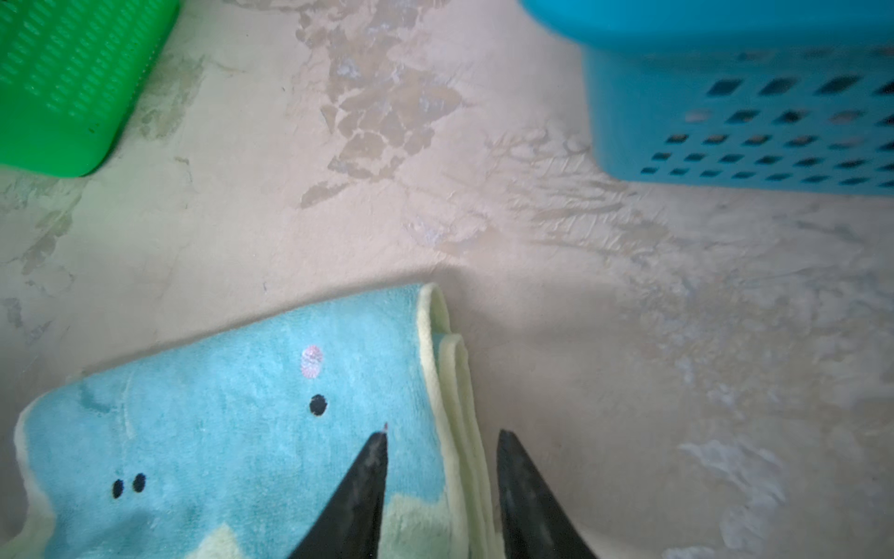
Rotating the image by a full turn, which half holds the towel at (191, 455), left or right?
left
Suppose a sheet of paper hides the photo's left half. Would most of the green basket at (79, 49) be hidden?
yes
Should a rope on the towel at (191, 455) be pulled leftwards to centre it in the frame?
no
